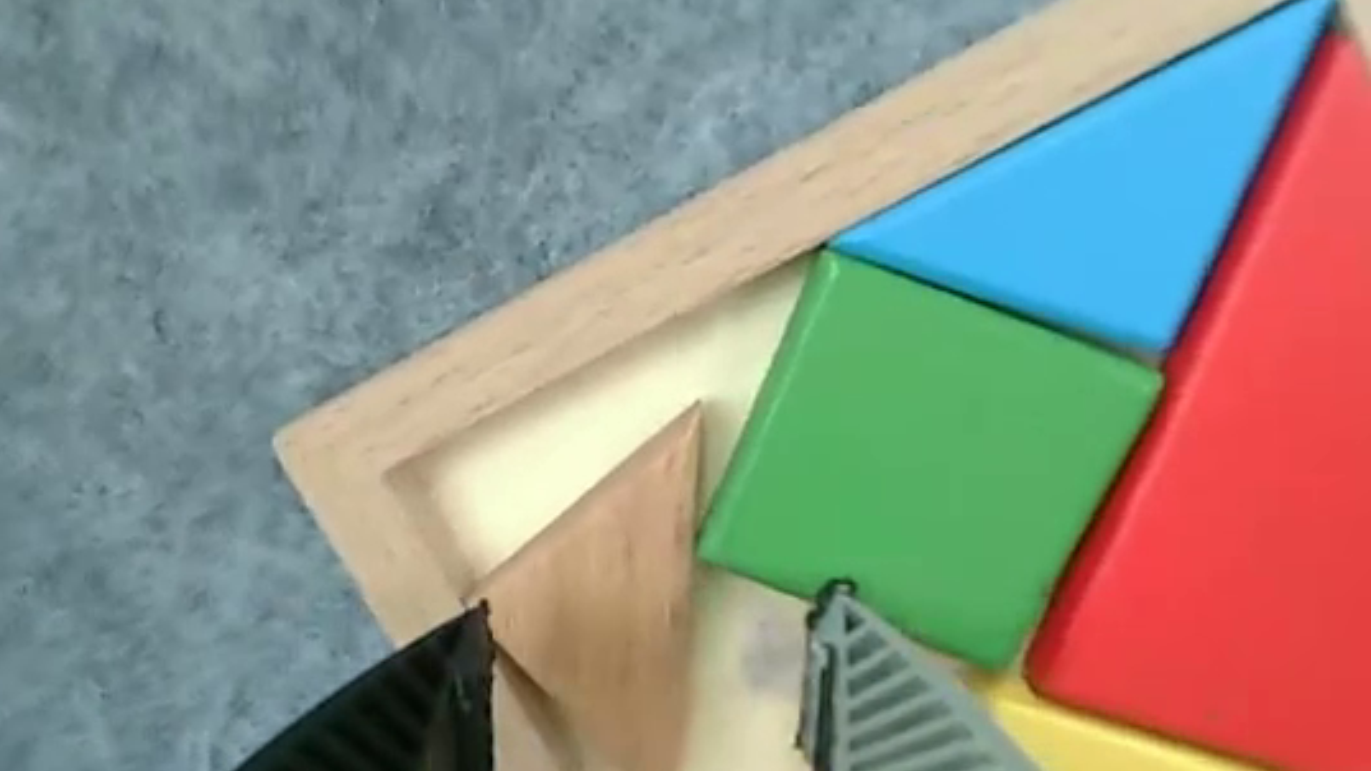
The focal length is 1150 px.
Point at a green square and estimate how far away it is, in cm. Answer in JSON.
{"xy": [925, 463], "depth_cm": 11.9}
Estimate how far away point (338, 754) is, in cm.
10.2
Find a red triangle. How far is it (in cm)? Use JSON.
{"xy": [1244, 555], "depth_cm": 11.7}
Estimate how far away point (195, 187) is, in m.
0.132
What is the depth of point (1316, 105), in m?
0.106
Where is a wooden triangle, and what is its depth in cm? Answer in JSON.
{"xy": [606, 613], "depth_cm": 12.8}
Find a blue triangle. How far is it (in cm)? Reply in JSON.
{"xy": [1129, 179], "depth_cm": 11.0}
